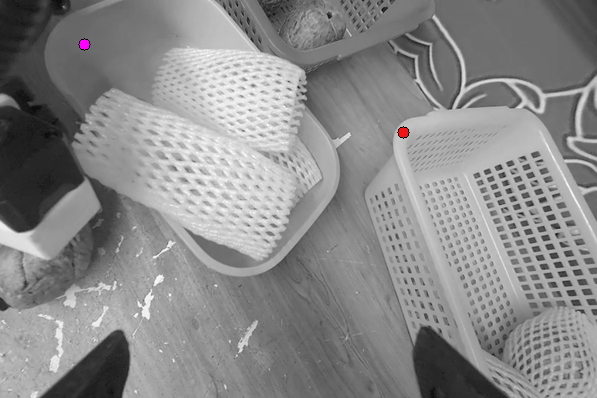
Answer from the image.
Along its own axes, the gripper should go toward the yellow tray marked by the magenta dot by 16.4 cm left and 6.3 cm up.
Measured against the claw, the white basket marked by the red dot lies right.
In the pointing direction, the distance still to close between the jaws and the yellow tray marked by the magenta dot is 21.4 cm.
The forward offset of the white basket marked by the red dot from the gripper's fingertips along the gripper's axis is 20.4 cm.
